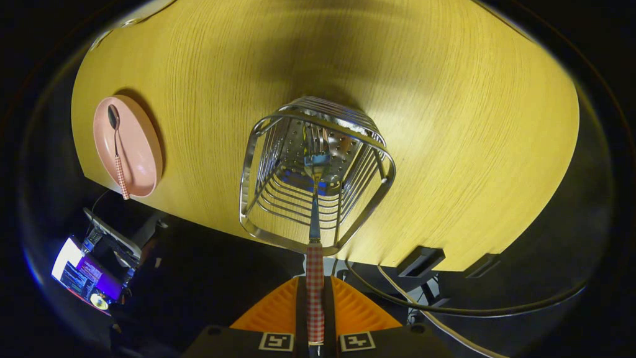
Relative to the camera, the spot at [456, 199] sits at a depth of 20.8cm.
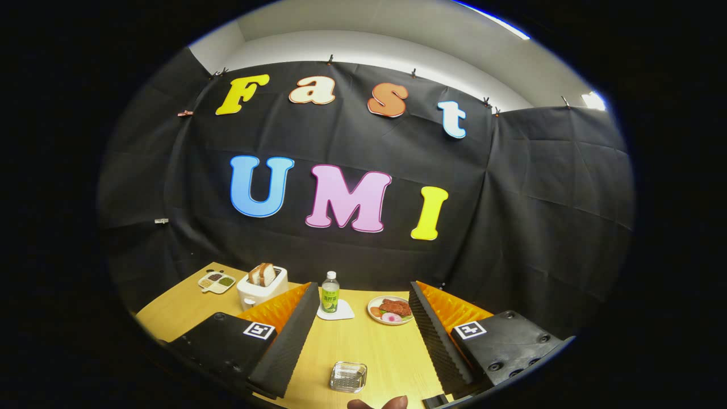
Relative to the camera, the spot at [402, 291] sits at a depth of 88.2cm.
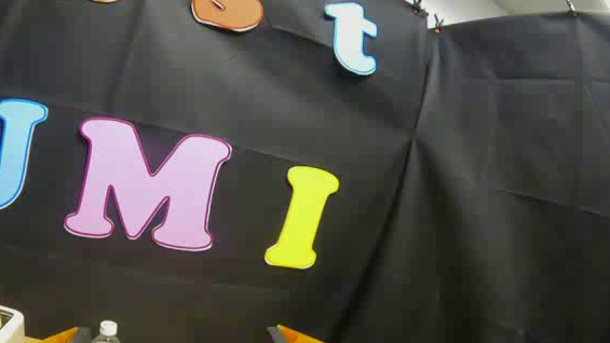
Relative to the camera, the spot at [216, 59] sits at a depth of 80.8cm.
